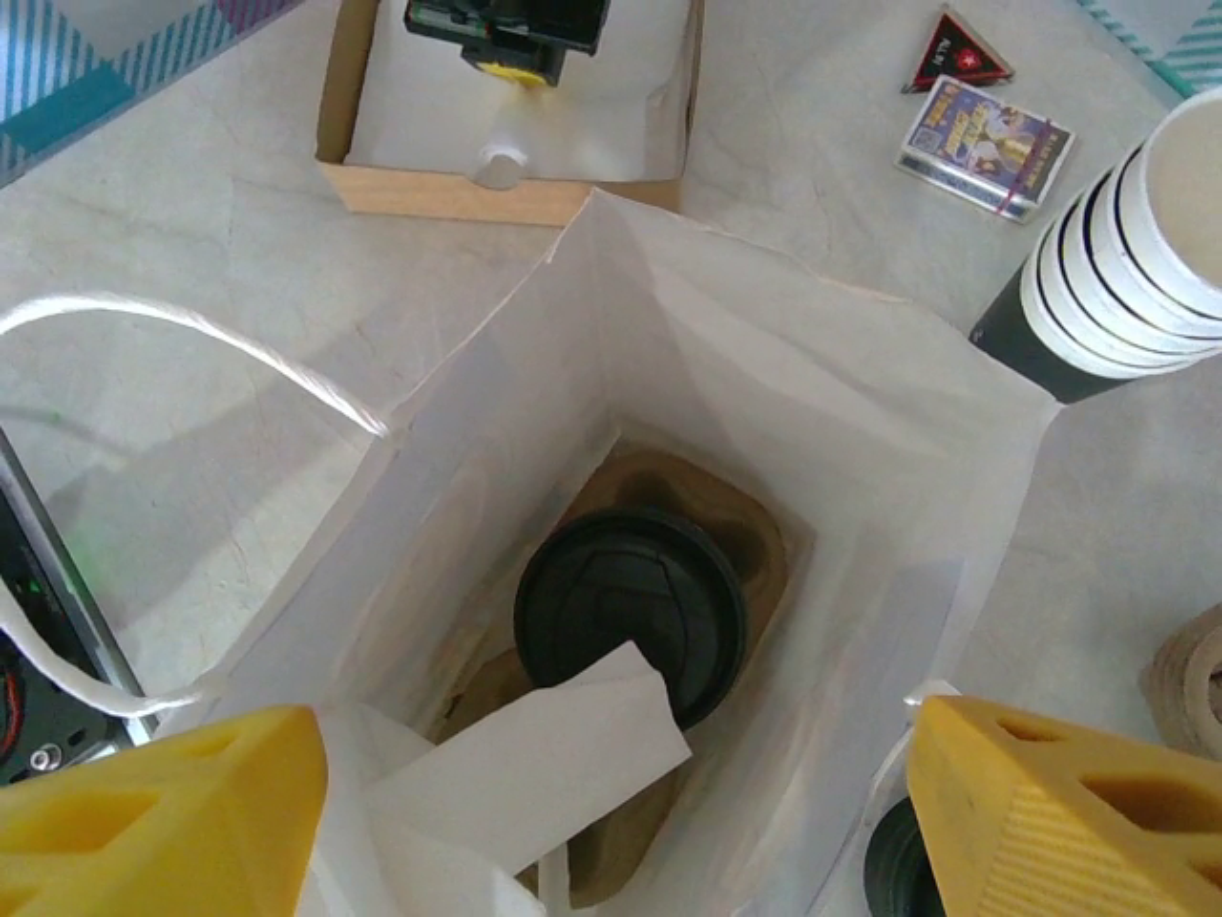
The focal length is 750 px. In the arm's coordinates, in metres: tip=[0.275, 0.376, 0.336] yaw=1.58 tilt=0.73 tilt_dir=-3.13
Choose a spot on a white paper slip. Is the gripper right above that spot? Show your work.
White paper slip: pixel (554, 746)
Where the gripper would land: (612, 698)
Offset right in the picture ~ -0.018 m
Offset up in the picture ~ -0.014 m
Picture right, in the arm's axes = (cos(yaw), sin(yaw)) = (cos(1.58), sin(1.58)) = (-0.009, 1.000)
Picture up, in the arm's axes = (-sin(yaw), cos(yaw)) = (-1.000, -0.009)
Move = offset right * picture right + offset up * picture up = -0.018 * (-0.009, 1.000) + (-0.014) * (-1.000, -0.009) = (0.014, -0.018) m
Target = tip + move = (0.275, 0.376) + (0.014, -0.018) = (0.289, 0.358) m
Length of the move = sqrt(0.014**2 + (-0.018)**2) = 0.023 m
Lined up (within 0.02 m)? 0.023 >= 0.02, so no
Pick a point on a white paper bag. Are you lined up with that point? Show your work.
White paper bag: pixel (841, 440)
Where the gripper would land: (612, 698)
Offset right in the picture ~ 0.072 m
Offset up in the picture ~ 0.077 m
Picture right, in the arm's axes = (cos(yaw), sin(yaw)) = (cos(1.58), sin(1.58)) = (-0.009, 1.000)
Picture up, in the arm's axes = (-sin(yaw), cos(yaw)) = (-1.000, -0.009)
Move = offset right * picture right + offset up * picture up = 0.072 * (-0.009, 1.000) + 0.077 * (-1.000, -0.009) = (-0.078, 0.071) m
Target = tip + move = (0.275, 0.376) + (-0.078, 0.071) = (0.197, 0.447) m
Length of the move = sqrt((-0.078)**2 + 0.071**2) = 0.105 m
Lined up (within 0.02 m)? 0.105 >= 0.02, so no
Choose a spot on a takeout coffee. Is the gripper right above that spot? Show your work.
Takeout coffee: pixel (631, 616)
Where the gripper would land: (612, 698)
Offset right in the picture ~ 0.007 m
Offset up in the picture ~ 0.028 m
Picture right, in the arm's axes = (cos(yaw), sin(yaw)) = (cos(1.58), sin(1.58)) = (-0.009, 1.000)
Picture up, in the arm's axes = (-sin(yaw), cos(yaw)) = (-1.000, -0.009)
Move = offset right * picture right + offset up * picture up = 0.007 * (-0.009, 1.000) + 0.028 * (-1.000, -0.009) = (-0.028, 0.007) m
Target = tip + move = (0.275, 0.376) + (-0.028, 0.007) = (0.247, 0.383) m
Length of the move = sqrt((-0.028)**2 + 0.007**2) = 0.029 m
Lined up (within 0.02 m)? 0.029 >= 0.02, so no
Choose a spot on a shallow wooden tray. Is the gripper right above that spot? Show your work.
Shallow wooden tray: pixel (497, 191)
Where the gripper would land: (612, 698)
Offset right in the picture ~ -0.063 m
Offset up in the picture ~ 0.275 m
Picture right, in the arm's axes = (cos(yaw), sin(yaw)) = (cos(1.58), sin(1.58)) = (-0.009, 1.000)
Picture up, in the arm's axes = (-sin(yaw), cos(yaw)) = (-1.000, -0.009)
Move = offset right * picture right + offset up * picture up = -0.063 * (-0.009, 1.000) + 0.275 * (-1.000, -0.009) = (-0.274, -0.065) m
Target = tip + move = (0.275, 0.376) + (-0.274, -0.065) = (0.001, 0.311) m
Length of the move = sqrt((-0.274)**2 + (-0.065)**2) = 0.282 m
Lined up (within 0.02 m)? 0.282 >= 0.02, so no
